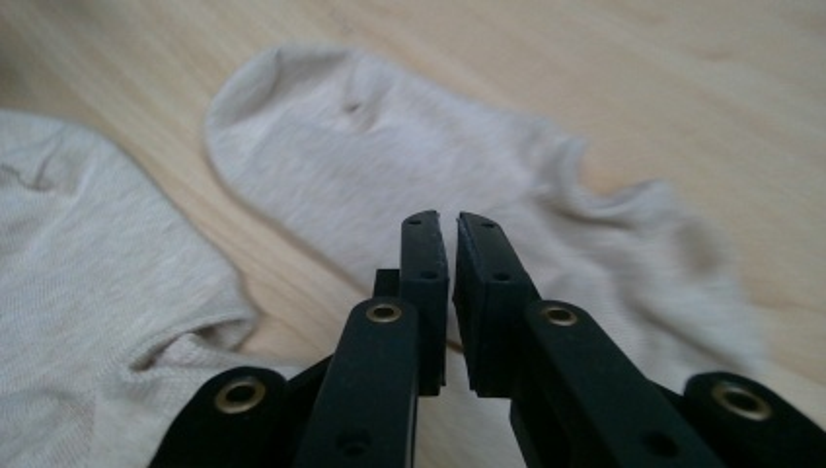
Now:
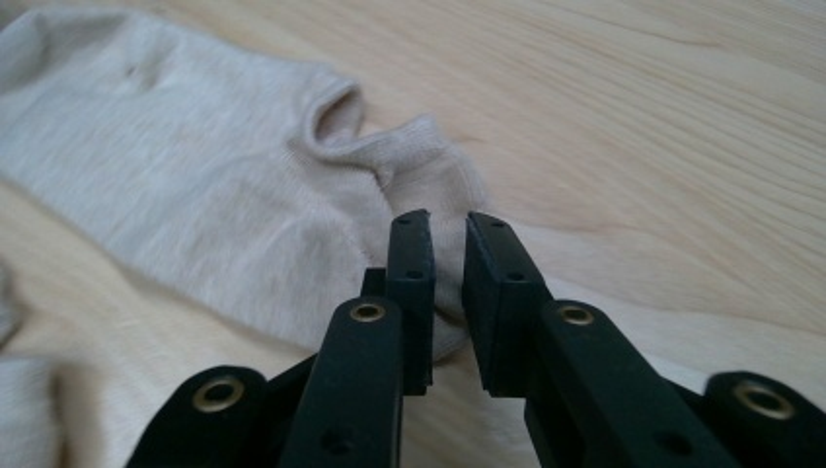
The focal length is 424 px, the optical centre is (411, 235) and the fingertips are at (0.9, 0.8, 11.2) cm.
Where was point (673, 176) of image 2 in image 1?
out of view
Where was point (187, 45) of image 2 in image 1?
[403, 86]
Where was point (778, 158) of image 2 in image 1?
out of view
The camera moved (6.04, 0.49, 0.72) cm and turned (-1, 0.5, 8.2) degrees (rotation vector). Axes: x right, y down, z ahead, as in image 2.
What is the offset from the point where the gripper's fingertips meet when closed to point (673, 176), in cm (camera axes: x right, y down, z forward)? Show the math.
In image 1: out of view, so can't triangulate
Depth by eye ≈ 13.2 cm
Right of the camera = (x - centre x) · depth / focal length = (673 - 411) · 13.2 / 424 = 8.2 cm
Down from the camera = (y - centre y) · depth / focal length = (176 - 235) · 13.2 / 424 = -1.8 cm
Offset = (right, down, depth) - fingertips = (8.2, -1.8, 13.2) - (0.9, 0.8, 11.2) = (7.3, -2.6, 2.0) cm
Is that point where the fingertips would close? no
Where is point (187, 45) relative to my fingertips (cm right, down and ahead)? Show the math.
In image 1: (403, 86)
Lens distortion: small
With the camera's turn undone = (403, 86) rotated by (1, -0.5, -8.2) degrees = (377, 81)
Parallax in x = 377 - 187 = 190 px
Pixels from centre = 377 - 411 = -34 px
Depth = (focal length · move right - pixels from centre · move ahead) / parallax = (424 · 6.04 - (-34) · 0.72) / 190 = (2560.96 - (-24.48)) / 190 = 2585.44 / 190 = 13.6 cm
Right of the camera = (x - centre x) · depth / focal length = (187 - 411) · 13.6 / 424 = -7.2 cm
Down from the camera = (y - centre y) · depth / focal length = (45 - 235) · 13.6 / 424 = -6.1 cm
Offset = (right, down, depth) - fingertips = (-7.2, -6.1, 13.6) - (0.9, 0.8, 11.2) = (-8.1, -6.9, 2.4) cm
Is that point where the fingertips would close? no
